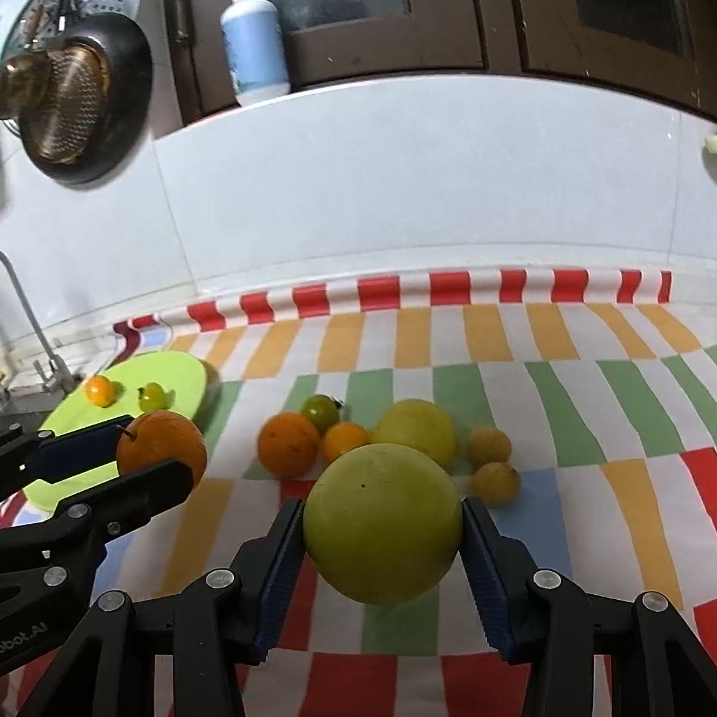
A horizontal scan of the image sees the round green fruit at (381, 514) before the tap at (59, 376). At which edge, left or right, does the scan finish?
left
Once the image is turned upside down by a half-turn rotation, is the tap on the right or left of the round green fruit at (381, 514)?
right
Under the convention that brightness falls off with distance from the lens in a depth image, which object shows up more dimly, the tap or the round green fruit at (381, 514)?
the tap
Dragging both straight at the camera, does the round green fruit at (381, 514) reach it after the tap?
no
